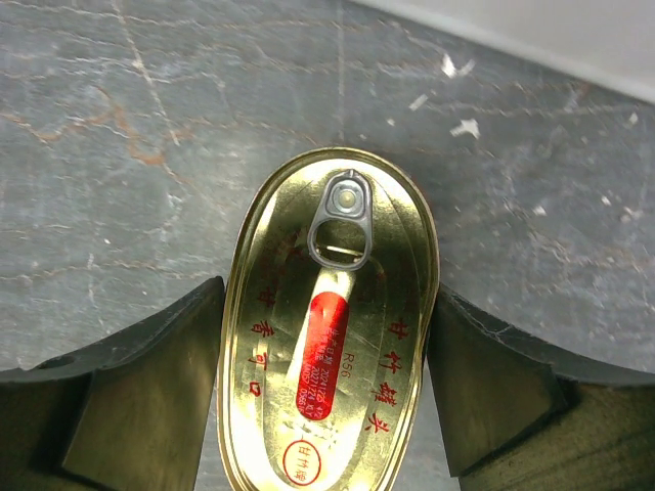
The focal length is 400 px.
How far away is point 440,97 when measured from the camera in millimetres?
159

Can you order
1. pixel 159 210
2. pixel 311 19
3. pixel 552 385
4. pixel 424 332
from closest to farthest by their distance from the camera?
pixel 552 385
pixel 424 332
pixel 311 19
pixel 159 210

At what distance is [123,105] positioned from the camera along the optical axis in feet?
0.556

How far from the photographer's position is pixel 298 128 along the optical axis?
166 millimetres

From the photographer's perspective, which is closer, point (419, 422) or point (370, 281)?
point (370, 281)

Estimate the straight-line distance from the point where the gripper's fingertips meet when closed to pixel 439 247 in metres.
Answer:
0.058

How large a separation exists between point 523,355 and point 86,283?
189 mm

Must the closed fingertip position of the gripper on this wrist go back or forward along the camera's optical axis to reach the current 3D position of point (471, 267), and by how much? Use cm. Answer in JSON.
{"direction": "forward", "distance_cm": 2.4}

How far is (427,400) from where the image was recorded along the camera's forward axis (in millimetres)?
189

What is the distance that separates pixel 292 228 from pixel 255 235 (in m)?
0.013

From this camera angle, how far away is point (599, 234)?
16.7 cm

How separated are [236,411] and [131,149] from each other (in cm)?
11.9

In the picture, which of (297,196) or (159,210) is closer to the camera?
(297,196)

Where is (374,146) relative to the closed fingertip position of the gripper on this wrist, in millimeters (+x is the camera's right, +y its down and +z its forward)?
(21, -58, 16)

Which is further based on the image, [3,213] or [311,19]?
[3,213]

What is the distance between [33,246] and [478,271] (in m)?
0.206

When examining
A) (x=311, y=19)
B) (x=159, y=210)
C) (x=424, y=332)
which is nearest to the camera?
(x=424, y=332)

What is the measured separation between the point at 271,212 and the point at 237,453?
0.085 meters

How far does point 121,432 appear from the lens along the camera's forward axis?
0.241 ft

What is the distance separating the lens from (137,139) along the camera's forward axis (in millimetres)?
172

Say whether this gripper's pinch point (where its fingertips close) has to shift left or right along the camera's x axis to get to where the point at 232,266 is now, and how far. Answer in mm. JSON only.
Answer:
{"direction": "left", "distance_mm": 31}

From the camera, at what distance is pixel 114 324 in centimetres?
19.3

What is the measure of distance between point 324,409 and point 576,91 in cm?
15.4

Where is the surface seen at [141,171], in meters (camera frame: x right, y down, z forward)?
(-0.082, -0.033, 0.175)

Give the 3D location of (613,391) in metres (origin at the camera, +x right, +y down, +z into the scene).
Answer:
(0.037, 0.018, 0.050)

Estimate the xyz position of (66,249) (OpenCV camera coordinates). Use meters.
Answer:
(-0.123, 0.001, 0.186)

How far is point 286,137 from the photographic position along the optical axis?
0.549 feet
